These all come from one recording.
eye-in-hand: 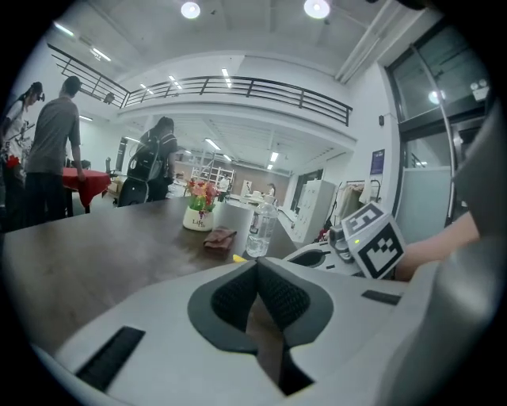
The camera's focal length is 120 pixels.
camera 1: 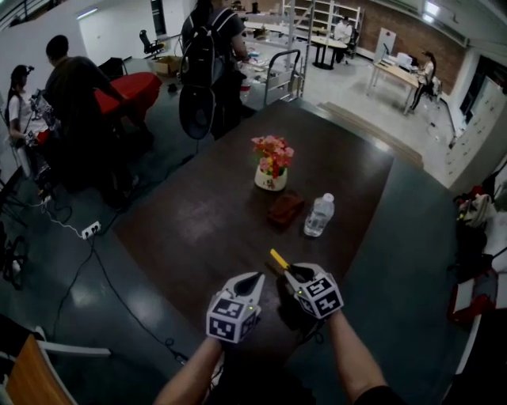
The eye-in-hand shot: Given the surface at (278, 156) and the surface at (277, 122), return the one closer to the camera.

The surface at (277, 122)

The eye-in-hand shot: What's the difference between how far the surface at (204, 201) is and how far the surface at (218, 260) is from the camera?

About 0.10 metres

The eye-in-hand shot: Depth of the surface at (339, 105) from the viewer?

About 2.18 metres

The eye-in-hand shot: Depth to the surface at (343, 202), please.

About 1.69 metres

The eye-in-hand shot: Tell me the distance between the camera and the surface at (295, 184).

About 5.25 metres

